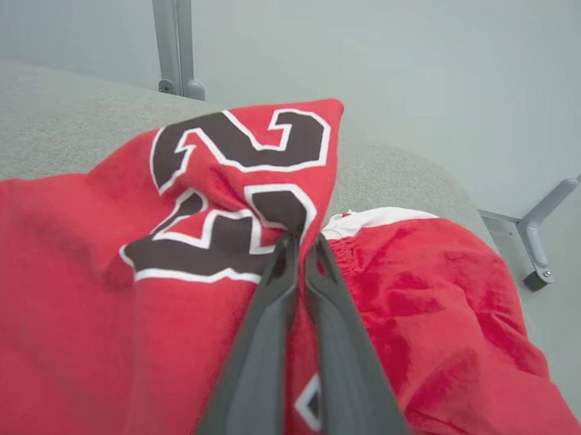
**Question:** The garment near (54, 272) — depth?
**Answer:** 13.3 cm.

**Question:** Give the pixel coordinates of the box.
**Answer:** No box in this image.

